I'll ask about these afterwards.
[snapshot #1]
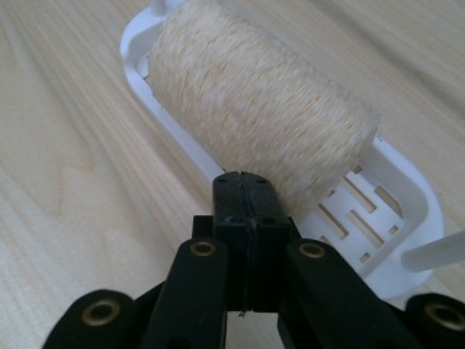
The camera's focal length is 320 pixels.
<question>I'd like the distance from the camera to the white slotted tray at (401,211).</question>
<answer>About 13.8 cm</answer>
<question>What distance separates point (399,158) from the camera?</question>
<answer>About 13.3 cm</answer>
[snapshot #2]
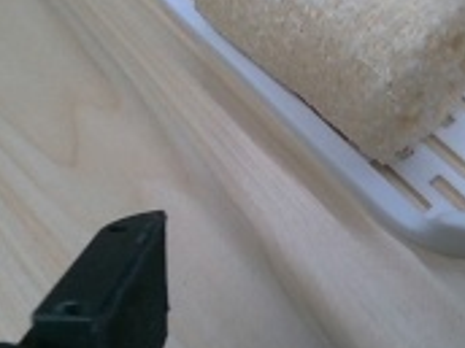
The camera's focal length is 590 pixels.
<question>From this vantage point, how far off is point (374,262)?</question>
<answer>About 15.7 cm</answer>
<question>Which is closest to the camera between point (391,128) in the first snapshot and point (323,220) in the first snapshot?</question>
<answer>Point (323,220) in the first snapshot</answer>
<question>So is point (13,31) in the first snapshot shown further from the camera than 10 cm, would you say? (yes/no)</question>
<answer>Yes</answer>
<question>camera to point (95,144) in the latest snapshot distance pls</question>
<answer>About 18.4 cm</answer>
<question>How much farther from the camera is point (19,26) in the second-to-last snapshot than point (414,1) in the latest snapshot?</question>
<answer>2.6 cm</answer>
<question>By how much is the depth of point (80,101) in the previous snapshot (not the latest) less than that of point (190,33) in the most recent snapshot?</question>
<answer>5.5 cm</answer>
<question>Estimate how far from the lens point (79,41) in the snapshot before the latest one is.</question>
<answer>About 16.3 cm</answer>
